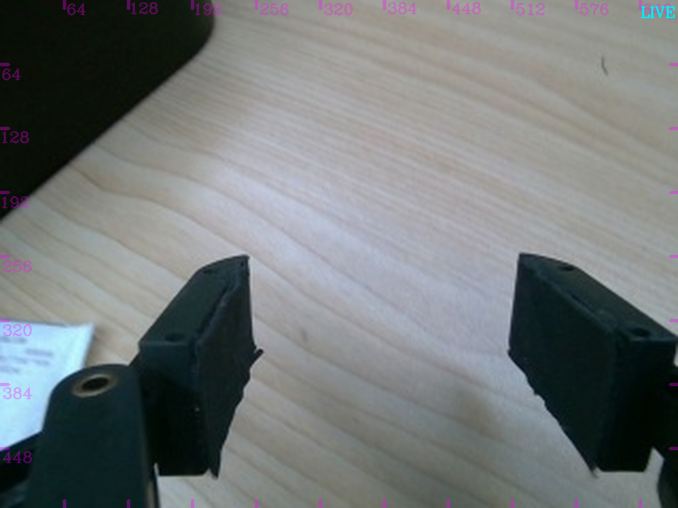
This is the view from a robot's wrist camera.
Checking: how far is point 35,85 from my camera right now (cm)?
Around 15.1 cm.
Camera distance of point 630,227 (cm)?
Roughly 14.4 cm from the viewpoint.
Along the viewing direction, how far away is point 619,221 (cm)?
Roughly 14.5 cm from the viewpoint.
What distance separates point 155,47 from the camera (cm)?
Approximately 18.4 cm.
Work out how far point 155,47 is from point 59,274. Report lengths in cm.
It's about 9.7 cm.
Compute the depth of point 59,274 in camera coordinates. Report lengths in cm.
15.0 cm or so.
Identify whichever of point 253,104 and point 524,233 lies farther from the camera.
It's point 253,104.
